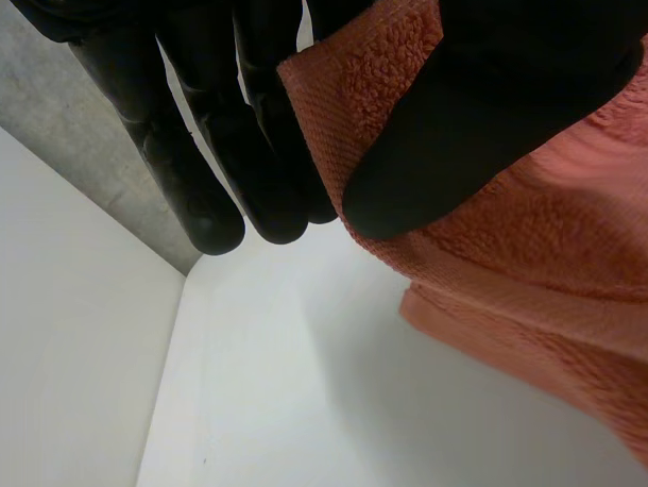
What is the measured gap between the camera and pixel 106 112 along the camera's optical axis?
519mm

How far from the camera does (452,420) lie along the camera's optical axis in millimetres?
157

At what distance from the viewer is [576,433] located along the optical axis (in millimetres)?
127

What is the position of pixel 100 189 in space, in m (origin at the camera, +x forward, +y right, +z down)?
(0.555, -0.298, -0.072)

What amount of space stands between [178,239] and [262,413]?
0.411 meters

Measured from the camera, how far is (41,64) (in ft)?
1.601

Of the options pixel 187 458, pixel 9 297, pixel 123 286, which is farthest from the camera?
pixel 123 286

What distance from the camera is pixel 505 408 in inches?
5.77

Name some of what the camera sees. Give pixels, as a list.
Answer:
- towel (538,267)

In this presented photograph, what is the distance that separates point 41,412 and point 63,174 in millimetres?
358

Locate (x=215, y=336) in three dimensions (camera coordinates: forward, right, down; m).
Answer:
(0.368, -0.096, 0.082)

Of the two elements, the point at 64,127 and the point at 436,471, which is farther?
the point at 64,127

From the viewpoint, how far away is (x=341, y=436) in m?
0.188

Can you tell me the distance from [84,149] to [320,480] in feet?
1.697

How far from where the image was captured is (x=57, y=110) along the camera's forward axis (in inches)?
20.06

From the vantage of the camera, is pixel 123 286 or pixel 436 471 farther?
pixel 123 286

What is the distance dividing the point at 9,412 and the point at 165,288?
26.9 cm

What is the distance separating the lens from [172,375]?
0.381 metres
